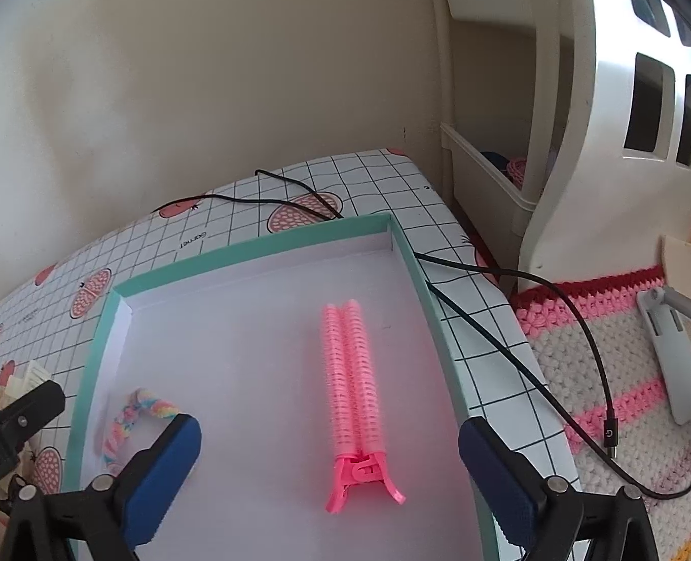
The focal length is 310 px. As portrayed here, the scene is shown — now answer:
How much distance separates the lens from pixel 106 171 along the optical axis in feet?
1.14

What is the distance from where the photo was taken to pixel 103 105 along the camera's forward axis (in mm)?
278

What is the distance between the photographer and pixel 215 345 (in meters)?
0.18

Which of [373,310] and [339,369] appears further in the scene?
[373,310]

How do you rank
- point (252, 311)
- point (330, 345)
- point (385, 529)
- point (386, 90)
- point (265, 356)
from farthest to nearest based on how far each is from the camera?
point (386, 90) → point (252, 311) → point (265, 356) → point (330, 345) → point (385, 529)

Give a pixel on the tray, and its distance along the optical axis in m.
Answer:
(250, 250), 0.212 m

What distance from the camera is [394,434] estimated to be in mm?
137

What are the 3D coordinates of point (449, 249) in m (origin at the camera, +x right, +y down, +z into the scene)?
(0.077, -0.024, 0.222)

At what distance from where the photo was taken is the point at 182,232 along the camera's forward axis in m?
0.30

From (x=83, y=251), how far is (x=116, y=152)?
0.15 m

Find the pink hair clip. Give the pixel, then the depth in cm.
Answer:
(351, 394), 13.3 cm

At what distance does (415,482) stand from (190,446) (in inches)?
3.94

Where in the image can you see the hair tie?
(134, 419)

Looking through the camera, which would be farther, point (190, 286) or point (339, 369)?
point (190, 286)

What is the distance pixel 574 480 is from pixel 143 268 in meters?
0.39

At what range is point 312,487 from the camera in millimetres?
123

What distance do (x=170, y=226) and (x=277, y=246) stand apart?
0.609 ft

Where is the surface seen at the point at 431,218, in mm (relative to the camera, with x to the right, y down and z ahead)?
(71, -52, 249)

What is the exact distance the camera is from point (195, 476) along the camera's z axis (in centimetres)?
12.9

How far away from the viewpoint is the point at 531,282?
177 mm
